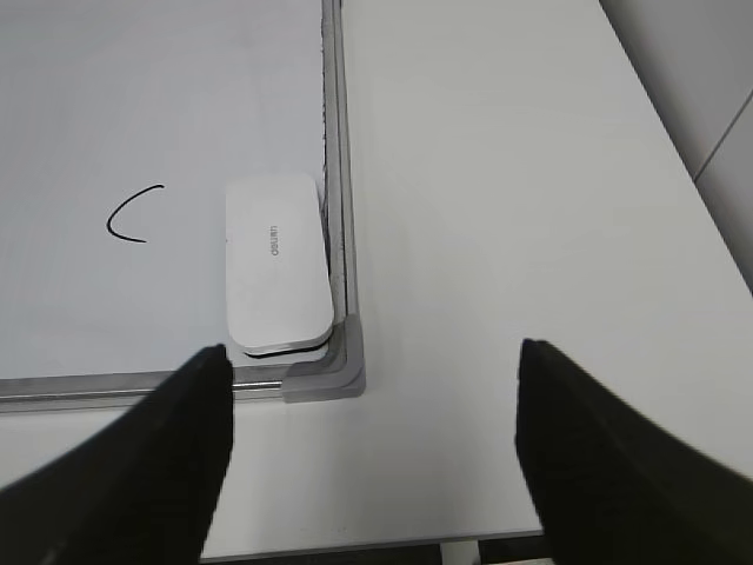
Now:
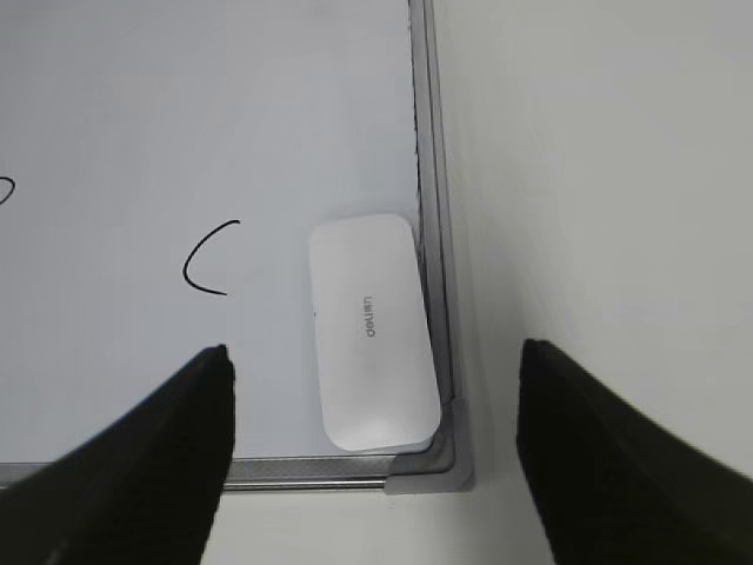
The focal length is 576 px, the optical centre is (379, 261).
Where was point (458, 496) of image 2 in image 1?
[349, 401]
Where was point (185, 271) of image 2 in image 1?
[108, 224]
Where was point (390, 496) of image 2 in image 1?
[288, 404]
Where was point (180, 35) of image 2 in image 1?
[122, 51]
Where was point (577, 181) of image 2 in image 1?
[458, 162]
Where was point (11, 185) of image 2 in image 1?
out of view
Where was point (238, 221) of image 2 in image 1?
[161, 186]
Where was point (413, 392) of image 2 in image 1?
[310, 301]
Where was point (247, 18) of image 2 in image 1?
[183, 41]
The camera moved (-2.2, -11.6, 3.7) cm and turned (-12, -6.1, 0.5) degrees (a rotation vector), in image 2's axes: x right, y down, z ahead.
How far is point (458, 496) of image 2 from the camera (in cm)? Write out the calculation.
In image 1: (349, 401)
Lens distortion: small
With the camera's turn undone = (349, 401) rotated by (12, 6.1, -0.5) degrees = (411, 278)
Parallax in y = 278 − 496 = -218 px
Pixels from centre = 278 − 261 = 17 px
Depth = (focal length × move down − pixels from centre × move ahead) / parallax = (576 × (-11.6) − 17 × 3.7) / (-218) = (-6681.6 − 62.9) / (-218) = -6744.5 / (-218) = 30.9 cm
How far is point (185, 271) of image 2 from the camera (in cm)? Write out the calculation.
In image 1: (108, 224)
Lens distortion: small
With the camera's turn undone = (108, 224) rotated by (12, 6.1, -0.5) degrees = (171, 106)
Parallax in y = 106 − 271 = -165 px
Pixels from centre = 106 − 261 = -155 px
Depth = (focal length × move down − pixels from centre × move ahead) / parallax = (576 × (-11.6) − (-155) × 3.7) / (-165) = (-6681.6 − (-573.5)) / (-165) = -6108.1 / (-165) = 37.0 cm
